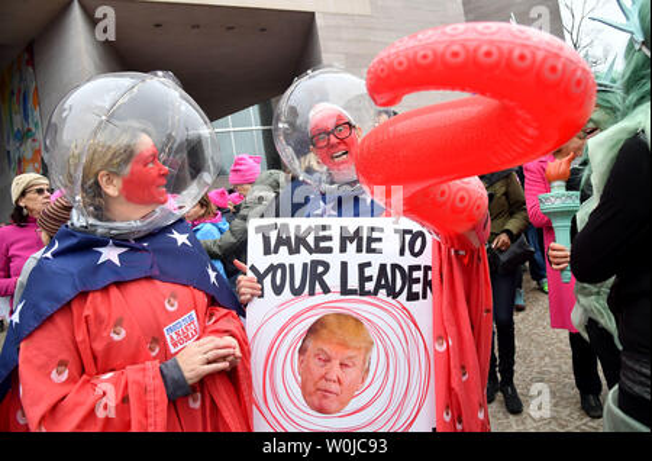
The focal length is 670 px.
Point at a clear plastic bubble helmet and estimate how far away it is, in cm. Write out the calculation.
Location: (116, 148)
Opposite edges: (45, 148), (219, 155)
Size in pixels = sqrt((219 - 45)^2 + (155 - 148)^2) = 174 px
Actual size ≈ 41.7 cm
Depth = focal length * actual size / size in pixels = 670 * 41.7 / 174 = 160.6 cm
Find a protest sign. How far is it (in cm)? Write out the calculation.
Location: (341, 325)
Opposite edges: (331, 219), (352, 429)
Size in pixels = sqrt((352 - 331)^2 + (429 - 219)^2) = 211 px
Actual size ≈ 55.1 cm
Depth = focal length * actual size / size in pixels = 670 * 55.1 / 211 = 175.0 cm
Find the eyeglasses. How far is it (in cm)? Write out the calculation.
Location: (336, 132)
Opposite edges: (310, 142), (352, 126)
Size in pixels = sqrt((352 - 310)^2 + (142 - 126)^2) = 45 px
Actual size ≈ 12.5 cm
Depth = focal length * actual size / size in pixels = 670 * 12.5 / 45 = 186.1 cm
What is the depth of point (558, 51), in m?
1.194
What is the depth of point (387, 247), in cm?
177.3
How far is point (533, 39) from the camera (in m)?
1.190
